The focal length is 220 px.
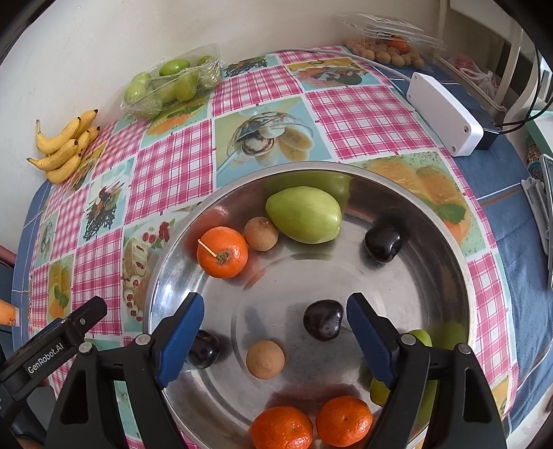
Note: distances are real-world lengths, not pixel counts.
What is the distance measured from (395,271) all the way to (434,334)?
0.058 meters

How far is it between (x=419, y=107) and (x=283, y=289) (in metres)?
0.267

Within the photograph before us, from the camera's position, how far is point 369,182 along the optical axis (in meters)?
0.142

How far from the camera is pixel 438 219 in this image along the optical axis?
118mm

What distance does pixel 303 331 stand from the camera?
13.7cm

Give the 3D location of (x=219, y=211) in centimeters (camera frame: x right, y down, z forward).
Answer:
(-4.2, -1.0, 15.9)

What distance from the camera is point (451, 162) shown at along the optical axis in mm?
169

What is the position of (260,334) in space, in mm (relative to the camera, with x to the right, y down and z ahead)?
(-12, 78, 141)

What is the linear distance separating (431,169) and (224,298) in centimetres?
22.2

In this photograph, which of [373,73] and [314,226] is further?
[373,73]

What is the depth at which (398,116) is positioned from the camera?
20.4 cm

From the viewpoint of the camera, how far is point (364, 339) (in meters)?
0.079

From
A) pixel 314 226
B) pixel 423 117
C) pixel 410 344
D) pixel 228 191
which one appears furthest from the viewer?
pixel 423 117

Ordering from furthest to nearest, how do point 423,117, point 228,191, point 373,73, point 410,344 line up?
1. point 373,73
2. point 423,117
3. point 228,191
4. point 410,344

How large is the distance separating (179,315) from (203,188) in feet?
0.479

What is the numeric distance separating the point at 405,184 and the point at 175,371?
20.9 cm

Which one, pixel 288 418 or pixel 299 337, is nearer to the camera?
pixel 288 418

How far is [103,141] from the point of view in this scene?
1.084ft

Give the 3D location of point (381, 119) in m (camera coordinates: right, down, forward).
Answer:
(0.119, -0.121, 0.205)

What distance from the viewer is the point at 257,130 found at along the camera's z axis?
224 millimetres

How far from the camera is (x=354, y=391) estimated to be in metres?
0.111

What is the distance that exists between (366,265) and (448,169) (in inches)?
5.61

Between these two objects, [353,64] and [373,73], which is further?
[353,64]
